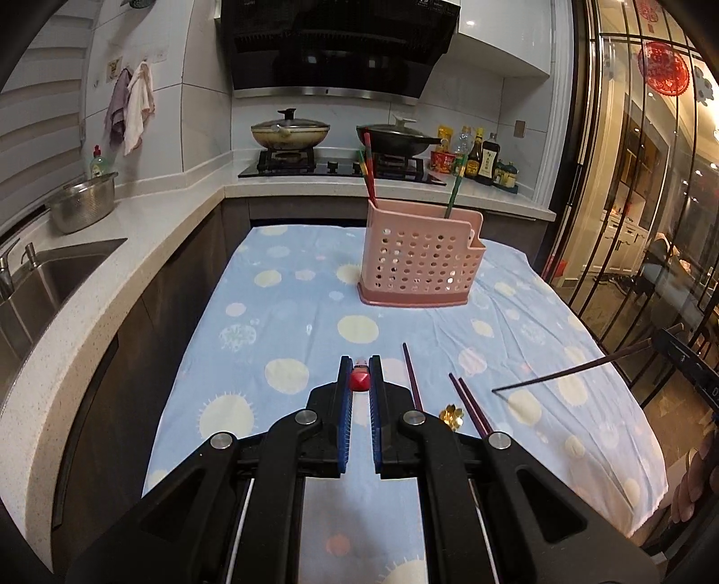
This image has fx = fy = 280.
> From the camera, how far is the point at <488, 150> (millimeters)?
About 1082 mm from the camera.
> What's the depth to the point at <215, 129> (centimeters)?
89.3 cm from the camera.
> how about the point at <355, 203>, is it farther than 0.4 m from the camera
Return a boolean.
True
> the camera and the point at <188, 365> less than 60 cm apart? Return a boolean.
True
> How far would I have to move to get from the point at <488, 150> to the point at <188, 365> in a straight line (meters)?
roughly 1.370 m
